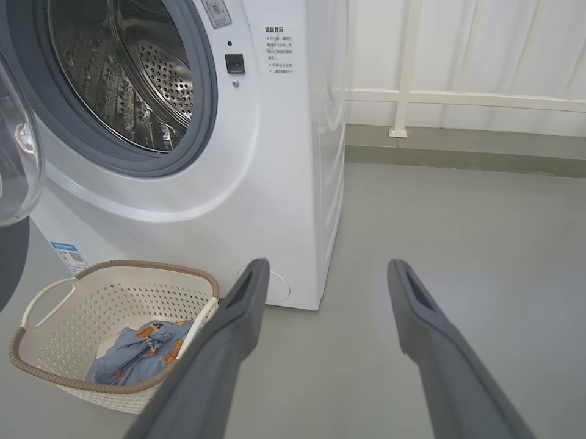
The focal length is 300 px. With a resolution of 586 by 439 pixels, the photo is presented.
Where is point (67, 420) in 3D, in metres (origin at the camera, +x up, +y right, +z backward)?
(-0.304, -0.341, -0.465)

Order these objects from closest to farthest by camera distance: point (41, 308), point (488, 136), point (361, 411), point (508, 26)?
point (361, 411) < point (41, 308) < point (508, 26) < point (488, 136)

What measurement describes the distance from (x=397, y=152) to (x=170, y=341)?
89.6 cm

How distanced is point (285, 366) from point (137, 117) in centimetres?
52.8

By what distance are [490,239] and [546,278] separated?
0.15 m

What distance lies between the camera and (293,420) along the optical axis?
0.43m

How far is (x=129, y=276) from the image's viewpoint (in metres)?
0.57

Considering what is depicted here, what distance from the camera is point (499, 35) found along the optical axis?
87.8 centimetres

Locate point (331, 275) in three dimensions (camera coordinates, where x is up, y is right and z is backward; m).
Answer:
(-0.124, 0.083, -0.653)

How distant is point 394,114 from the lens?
43.75 inches

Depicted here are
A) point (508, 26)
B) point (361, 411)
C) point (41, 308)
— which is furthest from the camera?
point (508, 26)

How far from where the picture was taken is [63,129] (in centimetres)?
47.0

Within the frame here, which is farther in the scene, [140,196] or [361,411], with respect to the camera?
[140,196]

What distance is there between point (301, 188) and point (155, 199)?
0.25 metres

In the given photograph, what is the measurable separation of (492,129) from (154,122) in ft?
3.78

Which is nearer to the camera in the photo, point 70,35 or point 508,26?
point 70,35

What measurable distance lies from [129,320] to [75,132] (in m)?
0.35

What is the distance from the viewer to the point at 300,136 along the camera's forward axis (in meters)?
0.36

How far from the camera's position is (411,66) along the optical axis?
93.9cm

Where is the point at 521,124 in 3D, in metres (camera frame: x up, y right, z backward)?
(0.360, 0.859, -1.055)

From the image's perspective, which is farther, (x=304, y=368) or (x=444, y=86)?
(x=444, y=86)

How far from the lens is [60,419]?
468 millimetres

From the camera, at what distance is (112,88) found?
561mm
